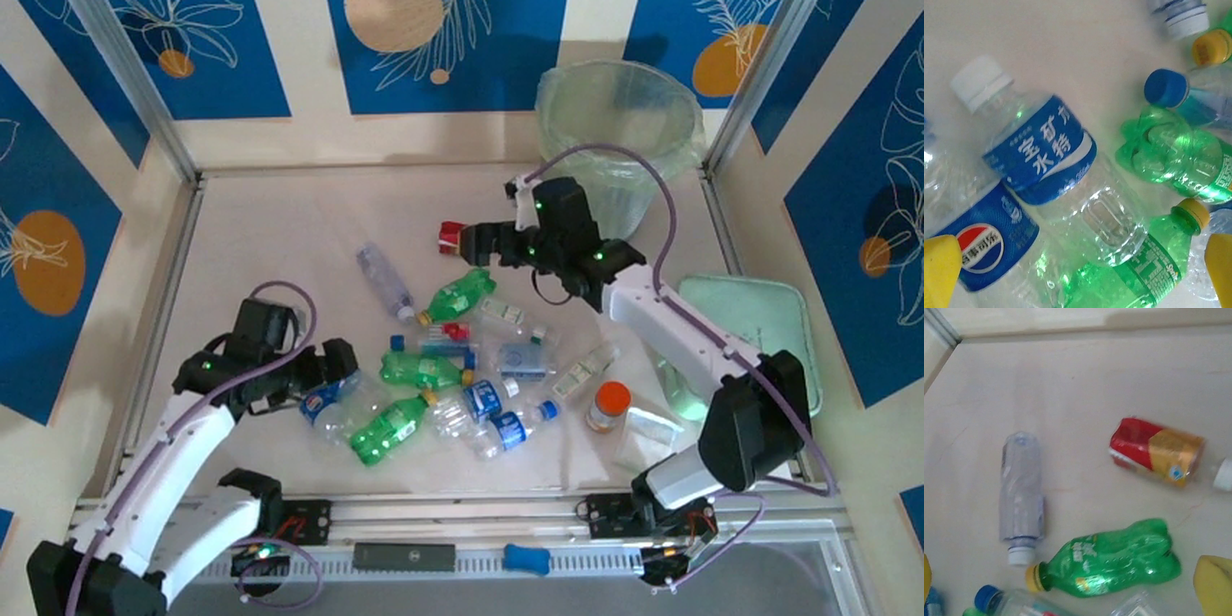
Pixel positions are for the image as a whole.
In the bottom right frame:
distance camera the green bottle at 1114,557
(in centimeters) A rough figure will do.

25 cm.

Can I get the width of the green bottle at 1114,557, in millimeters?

I'd say 57 mm.

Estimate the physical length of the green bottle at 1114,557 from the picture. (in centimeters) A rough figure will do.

Looks like 16 cm.

